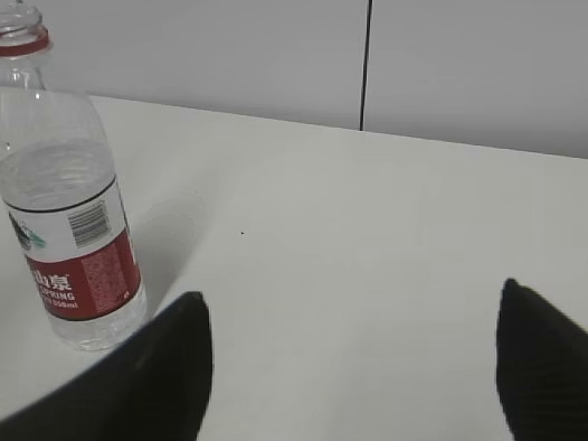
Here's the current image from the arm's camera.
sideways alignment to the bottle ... 15.7 cm left
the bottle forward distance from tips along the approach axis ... 18.2 cm
